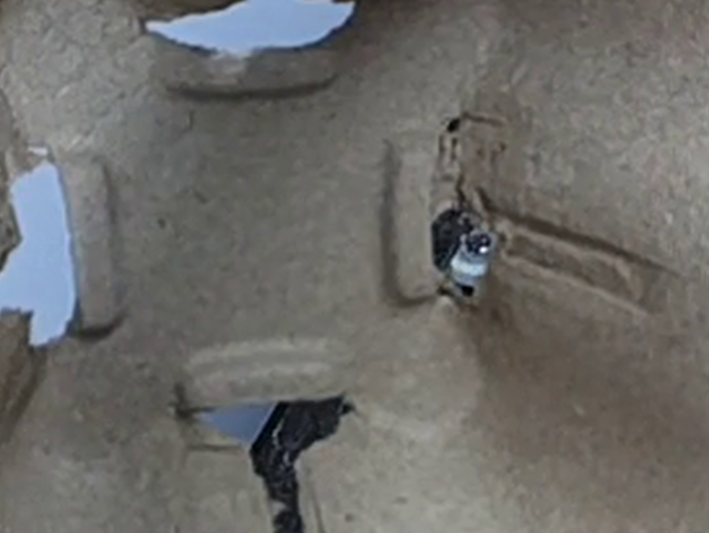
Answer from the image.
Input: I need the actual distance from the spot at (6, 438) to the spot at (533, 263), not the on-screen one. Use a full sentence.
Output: Measured in 3D, the distance from the spot at (6, 438) to the spot at (533, 263) is 6.1 centimeters.
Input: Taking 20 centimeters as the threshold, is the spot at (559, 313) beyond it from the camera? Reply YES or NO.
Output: NO
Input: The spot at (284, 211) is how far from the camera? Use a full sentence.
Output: Along the camera's viewing axis, the spot at (284, 211) is 9.9 centimeters out.
